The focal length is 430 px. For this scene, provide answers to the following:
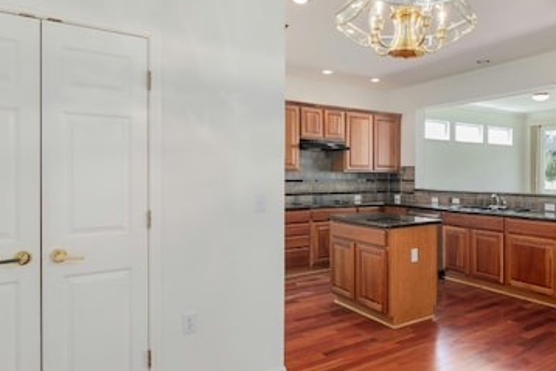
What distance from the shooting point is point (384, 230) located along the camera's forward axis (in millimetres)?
3781

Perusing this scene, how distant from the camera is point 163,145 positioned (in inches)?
101

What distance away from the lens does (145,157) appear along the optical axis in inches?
99.0

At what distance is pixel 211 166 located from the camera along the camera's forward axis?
2.70 m

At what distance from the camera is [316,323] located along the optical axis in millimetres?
3971

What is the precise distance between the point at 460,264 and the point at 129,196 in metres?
4.12

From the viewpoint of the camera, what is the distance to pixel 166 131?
2.56 m

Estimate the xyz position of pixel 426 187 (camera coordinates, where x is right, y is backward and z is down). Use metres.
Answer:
(2.43, -6.69, 0.02)

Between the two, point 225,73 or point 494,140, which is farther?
point 494,140

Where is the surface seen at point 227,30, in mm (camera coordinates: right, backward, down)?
(-292, -2689, -961)

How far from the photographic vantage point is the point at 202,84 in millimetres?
2637

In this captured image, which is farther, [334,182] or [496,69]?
[334,182]

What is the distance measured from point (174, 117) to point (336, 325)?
2.39 meters

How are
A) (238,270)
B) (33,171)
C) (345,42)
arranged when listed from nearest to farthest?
(33,171), (238,270), (345,42)

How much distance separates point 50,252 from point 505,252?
13.9ft

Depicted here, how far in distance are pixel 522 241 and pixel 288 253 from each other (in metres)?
2.94

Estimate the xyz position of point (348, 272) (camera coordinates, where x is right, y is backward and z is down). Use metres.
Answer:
(0.73, -4.31, 0.87)

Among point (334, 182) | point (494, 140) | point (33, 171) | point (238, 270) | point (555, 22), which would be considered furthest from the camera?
point (494, 140)

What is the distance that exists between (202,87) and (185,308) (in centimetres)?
129

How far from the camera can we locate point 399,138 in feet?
22.5

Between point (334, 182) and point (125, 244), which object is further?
point (334, 182)

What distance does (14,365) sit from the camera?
2324 mm

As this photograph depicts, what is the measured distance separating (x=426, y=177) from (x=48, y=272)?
19.0ft
